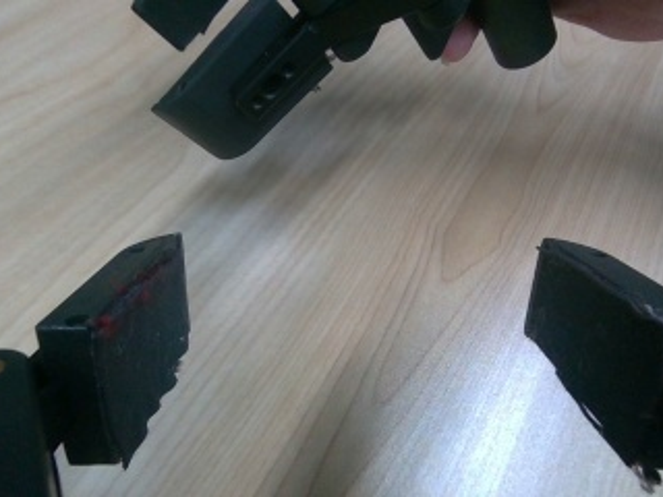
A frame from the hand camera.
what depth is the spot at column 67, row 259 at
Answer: Around 17.5 centimetres.
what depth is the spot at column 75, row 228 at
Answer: Around 18.2 centimetres.
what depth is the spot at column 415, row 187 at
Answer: Around 21.1 centimetres.
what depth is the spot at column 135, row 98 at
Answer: Around 22.5 centimetres.
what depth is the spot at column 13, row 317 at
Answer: Around 16.0 centimetres.
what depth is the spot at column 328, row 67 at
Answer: Around 10.8 centimetres.
